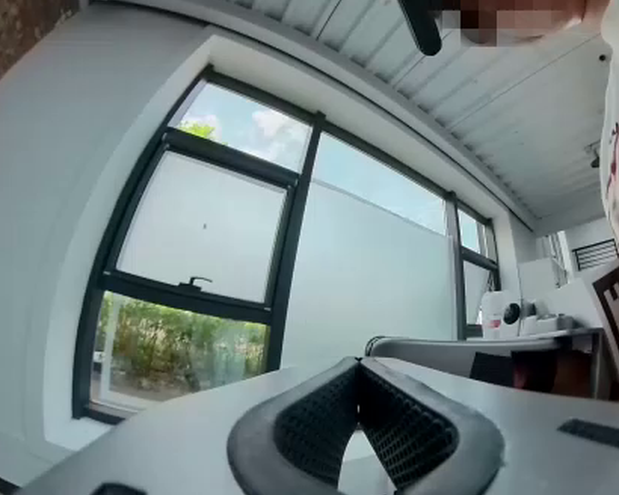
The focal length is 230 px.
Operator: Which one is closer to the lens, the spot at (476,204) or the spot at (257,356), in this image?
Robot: The spot at (257,356)
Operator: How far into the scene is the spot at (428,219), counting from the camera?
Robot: 2.02 m
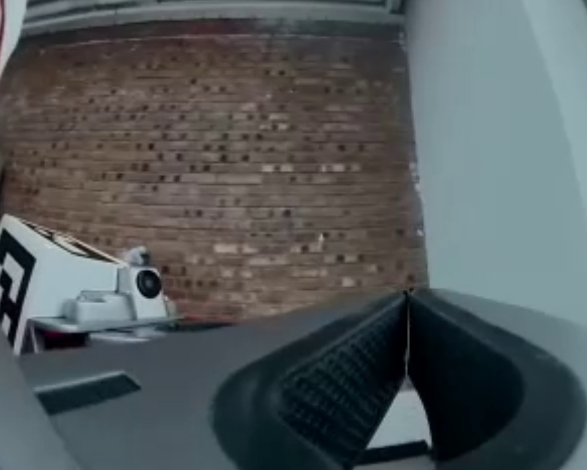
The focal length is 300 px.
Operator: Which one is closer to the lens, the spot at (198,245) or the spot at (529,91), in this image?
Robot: The spot at (529,91)
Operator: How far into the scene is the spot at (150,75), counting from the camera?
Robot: 1.80 m
